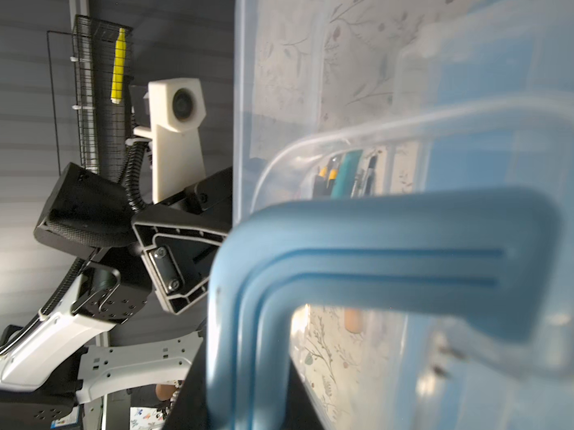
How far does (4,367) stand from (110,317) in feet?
0.606

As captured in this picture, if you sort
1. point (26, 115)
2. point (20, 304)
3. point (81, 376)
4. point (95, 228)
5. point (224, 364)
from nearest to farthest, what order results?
point (224, 364) → point (95, 228) → point (81, 376) → point (26, 115) → point (20, 304)

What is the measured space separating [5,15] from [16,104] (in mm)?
155

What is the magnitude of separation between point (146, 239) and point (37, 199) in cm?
60.9

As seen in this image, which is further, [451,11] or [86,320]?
[86,320]

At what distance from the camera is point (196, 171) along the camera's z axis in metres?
0.217

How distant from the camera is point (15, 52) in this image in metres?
0.451

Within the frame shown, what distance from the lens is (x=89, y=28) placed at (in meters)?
0.478

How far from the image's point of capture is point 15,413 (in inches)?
12.89

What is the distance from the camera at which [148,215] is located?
157 millimetres

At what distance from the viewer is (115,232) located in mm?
218

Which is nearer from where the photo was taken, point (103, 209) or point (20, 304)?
point (103, 209)

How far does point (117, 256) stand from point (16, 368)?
223mm

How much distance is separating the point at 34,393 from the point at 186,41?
2.191 ft

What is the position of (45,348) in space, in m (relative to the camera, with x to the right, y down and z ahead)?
(-0.287, 0.150, 0.294)

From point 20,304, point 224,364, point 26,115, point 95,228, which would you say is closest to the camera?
point 224,364

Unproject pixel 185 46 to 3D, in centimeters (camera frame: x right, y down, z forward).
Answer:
(-23.6, -37.1, 59.2)

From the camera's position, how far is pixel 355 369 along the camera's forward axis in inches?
13.87

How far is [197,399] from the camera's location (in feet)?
0.205

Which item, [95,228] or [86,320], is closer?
[95,228]

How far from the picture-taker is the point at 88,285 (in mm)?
269

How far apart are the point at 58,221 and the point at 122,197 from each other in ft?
0.166

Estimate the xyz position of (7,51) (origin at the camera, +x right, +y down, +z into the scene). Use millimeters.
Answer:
(-548, -302, 444)
